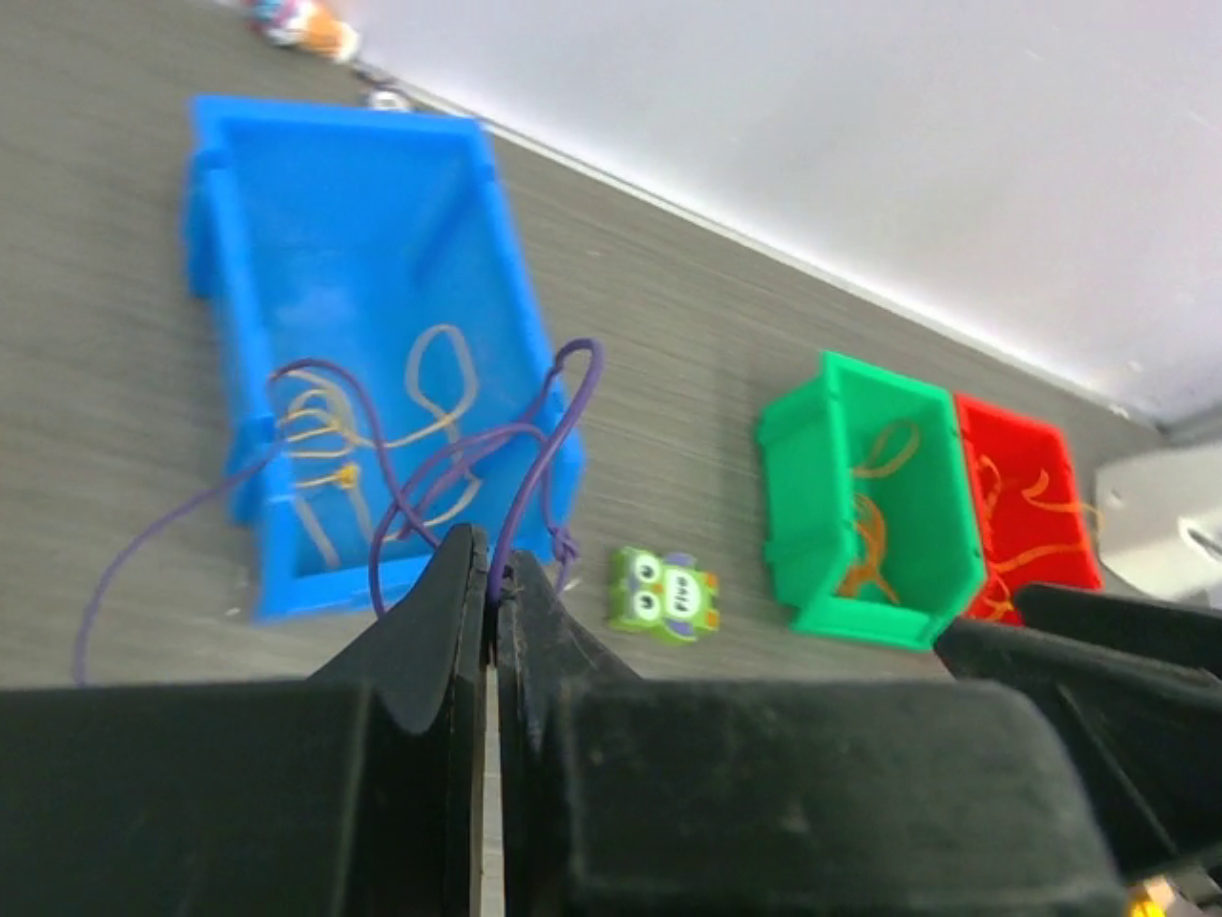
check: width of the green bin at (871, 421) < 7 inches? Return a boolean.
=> True
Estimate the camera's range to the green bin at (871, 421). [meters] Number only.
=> 0.61
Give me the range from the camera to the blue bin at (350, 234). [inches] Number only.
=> 20
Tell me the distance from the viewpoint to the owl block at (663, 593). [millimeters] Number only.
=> 502
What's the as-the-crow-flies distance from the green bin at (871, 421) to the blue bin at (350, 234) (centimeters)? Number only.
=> 40
